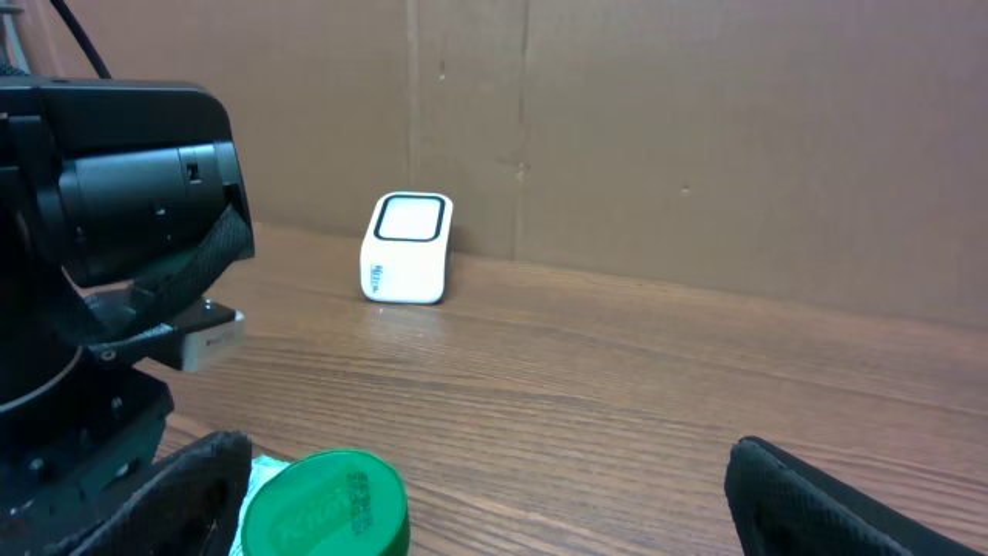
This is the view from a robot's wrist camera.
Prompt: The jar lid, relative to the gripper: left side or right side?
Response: left

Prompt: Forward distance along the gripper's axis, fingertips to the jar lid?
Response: about 0.076m

